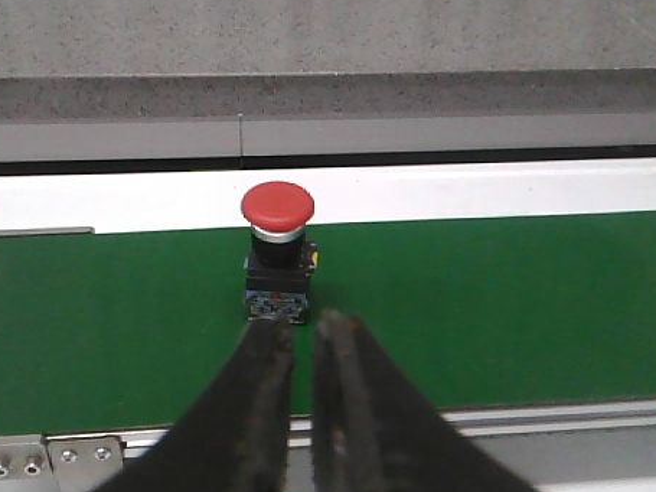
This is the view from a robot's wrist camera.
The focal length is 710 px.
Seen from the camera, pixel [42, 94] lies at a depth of 22 in.
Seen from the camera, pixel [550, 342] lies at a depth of 15 in.
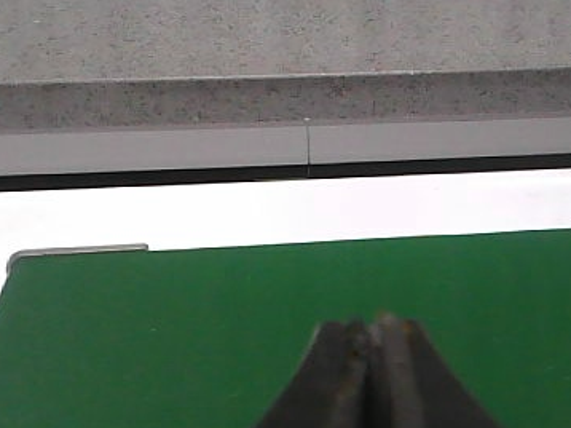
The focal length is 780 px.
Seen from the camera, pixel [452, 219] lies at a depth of 23 in.
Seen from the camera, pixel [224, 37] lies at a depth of 25 in.
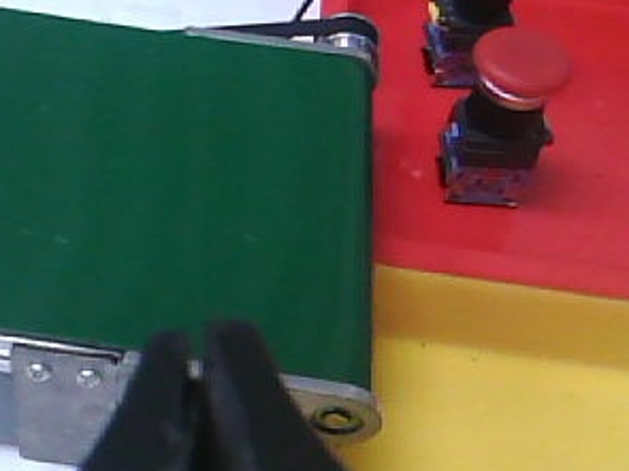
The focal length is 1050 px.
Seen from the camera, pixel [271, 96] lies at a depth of 16 in.
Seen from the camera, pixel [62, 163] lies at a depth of 14 in.
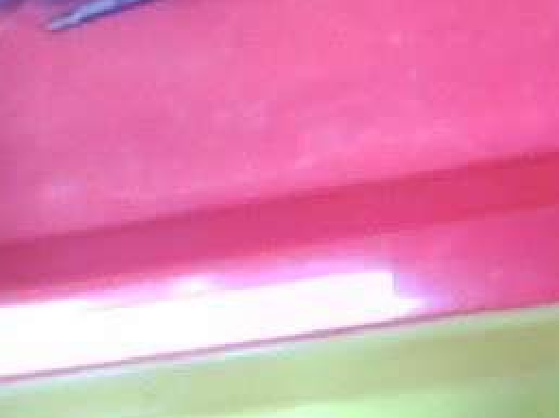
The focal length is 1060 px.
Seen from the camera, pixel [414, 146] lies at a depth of 7 in.
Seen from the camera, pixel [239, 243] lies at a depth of 6 in.
